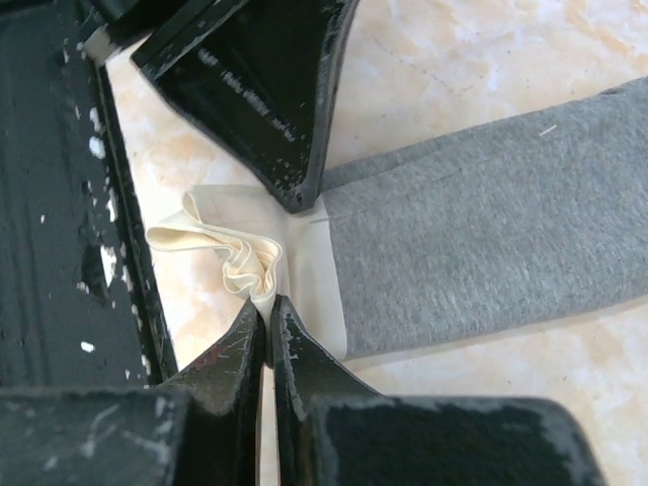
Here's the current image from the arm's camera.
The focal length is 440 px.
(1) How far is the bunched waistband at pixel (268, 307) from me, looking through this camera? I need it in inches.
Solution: 5.1 in
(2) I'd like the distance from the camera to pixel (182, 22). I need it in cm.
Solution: 12.3 cm
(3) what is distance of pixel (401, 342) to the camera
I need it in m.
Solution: 0.182 m
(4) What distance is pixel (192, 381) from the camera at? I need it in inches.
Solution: 3.0 in
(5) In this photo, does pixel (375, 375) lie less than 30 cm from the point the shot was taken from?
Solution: yes
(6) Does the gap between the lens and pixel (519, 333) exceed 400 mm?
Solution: no
